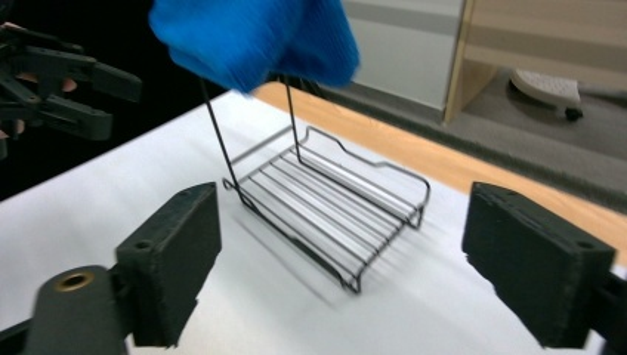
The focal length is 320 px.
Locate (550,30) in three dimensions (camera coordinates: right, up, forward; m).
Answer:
(0.820, 0.506, 1.099)

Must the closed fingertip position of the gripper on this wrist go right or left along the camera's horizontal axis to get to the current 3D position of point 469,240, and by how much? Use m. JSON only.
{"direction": "right", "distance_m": 0.037}

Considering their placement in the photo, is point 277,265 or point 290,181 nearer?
point 277,265

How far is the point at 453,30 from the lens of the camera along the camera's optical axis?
4.201ft

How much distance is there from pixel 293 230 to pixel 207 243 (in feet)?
0.982

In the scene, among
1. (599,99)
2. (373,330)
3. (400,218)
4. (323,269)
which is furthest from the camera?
(599,99)

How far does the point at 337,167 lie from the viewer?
0.458 m

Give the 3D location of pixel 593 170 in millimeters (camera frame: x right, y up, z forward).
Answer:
(1083, 24, 1229)

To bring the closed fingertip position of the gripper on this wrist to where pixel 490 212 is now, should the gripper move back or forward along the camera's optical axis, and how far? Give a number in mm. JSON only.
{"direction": "back", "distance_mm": 28}

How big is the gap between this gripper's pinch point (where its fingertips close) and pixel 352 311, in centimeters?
22.7

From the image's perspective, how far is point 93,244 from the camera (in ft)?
1.299

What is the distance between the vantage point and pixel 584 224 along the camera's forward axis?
366 mm

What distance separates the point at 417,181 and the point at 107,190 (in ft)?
1.460

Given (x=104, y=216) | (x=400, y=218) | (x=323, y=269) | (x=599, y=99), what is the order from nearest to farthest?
(x=323, y=269)
(x=400, y=218)
(x=104, y=216)
(x=599, y=99)

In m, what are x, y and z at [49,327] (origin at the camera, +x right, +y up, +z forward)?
(-0.041, -0.023, 0.049)

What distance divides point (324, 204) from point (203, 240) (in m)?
0.327

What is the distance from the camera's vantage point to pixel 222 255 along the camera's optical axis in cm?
36.5

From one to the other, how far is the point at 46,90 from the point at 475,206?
35.0 centimetres

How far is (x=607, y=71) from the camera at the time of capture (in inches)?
41.58

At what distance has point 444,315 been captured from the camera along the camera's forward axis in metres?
0.290

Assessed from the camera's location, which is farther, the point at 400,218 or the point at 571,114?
the point at 571,114

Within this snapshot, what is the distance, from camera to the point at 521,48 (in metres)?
1.188

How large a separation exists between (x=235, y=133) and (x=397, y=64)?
1225 millimetres

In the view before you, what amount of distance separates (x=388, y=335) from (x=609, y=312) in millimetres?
248

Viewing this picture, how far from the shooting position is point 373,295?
1.023 feet

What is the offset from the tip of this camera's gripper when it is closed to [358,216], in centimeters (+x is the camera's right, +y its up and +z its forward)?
(4.6, -4.1, 27.4)
